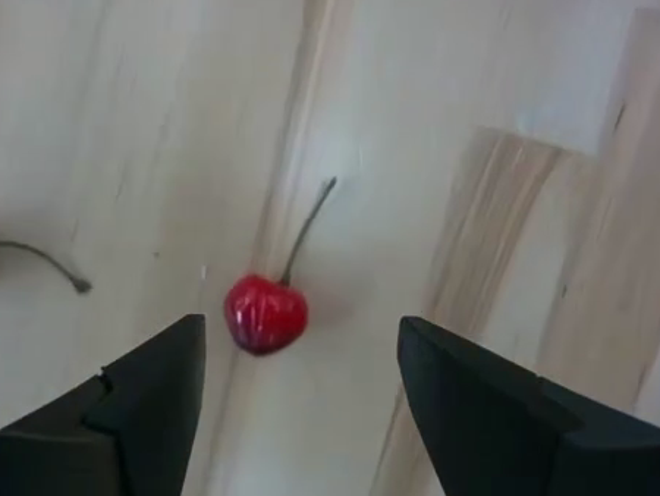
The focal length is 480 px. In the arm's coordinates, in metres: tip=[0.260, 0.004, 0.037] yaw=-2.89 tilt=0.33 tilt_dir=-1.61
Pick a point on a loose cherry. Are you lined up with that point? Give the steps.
Loose cherry: pixel (267, 313)
Where the gripper would land: (287, 317)
Error right in the image ~ -0.006 m
Error up in the image ~ 0.001 m
Image right, in the arm's axes = (cos(yaw), sin(yaw)) = (cos(-2.89), sin(-2.89)) = (-0.969, -0.249)
Image up, in the arm's axes = (-sin(yaw), cos(yaw)) = (0.249, -0.969)
Move = error right * image right + error up * image up = -0.006 * (-0.969, -0.249) + 0.001 * (0.249, -0.969) = (0.006, 0.001) m
Goal = tip + move = (0.260, 0.004) + (0.006, 0.001) = (0.266, 0.005) m
Length of the move = sqrt(0.006**2 + 0.001**2) = 0.006 m
Lined up (within 0.02 m)? 0.006 < 0.02, so yes
